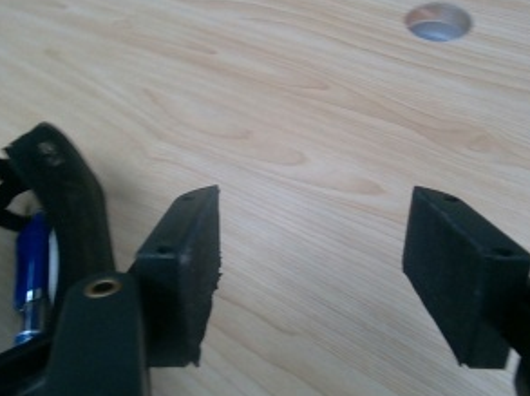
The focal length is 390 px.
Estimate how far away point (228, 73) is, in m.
0.29
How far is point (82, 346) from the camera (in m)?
0.06
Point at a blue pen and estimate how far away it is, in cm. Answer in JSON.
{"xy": [31, 286], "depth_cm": 20.4}
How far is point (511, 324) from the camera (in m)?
0.07
